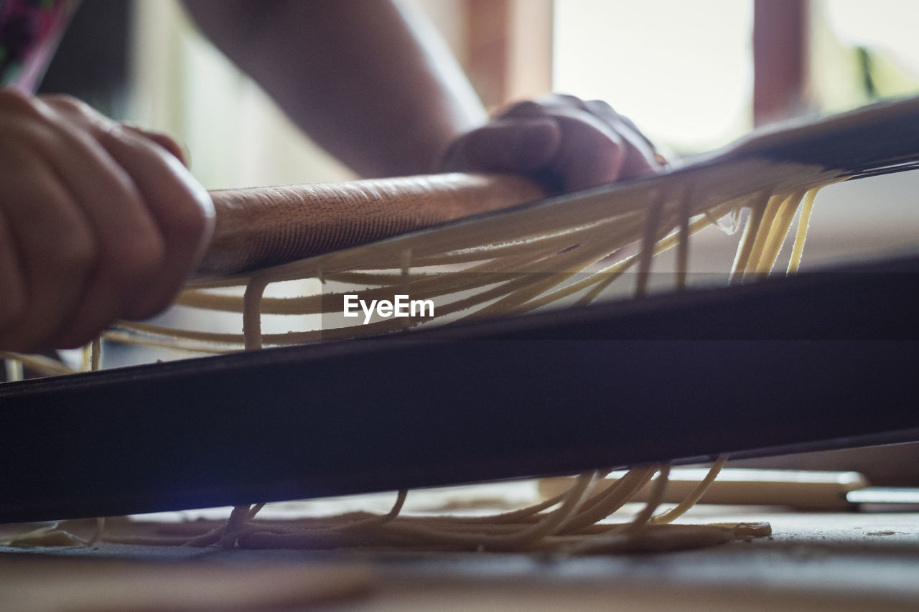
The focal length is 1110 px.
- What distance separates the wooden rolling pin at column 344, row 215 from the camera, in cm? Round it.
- approximately 54 centimetres
